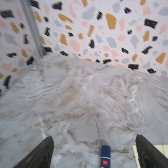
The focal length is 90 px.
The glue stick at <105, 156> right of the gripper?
Yes.
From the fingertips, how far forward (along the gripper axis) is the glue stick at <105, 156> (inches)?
Around 3.0 in to go.
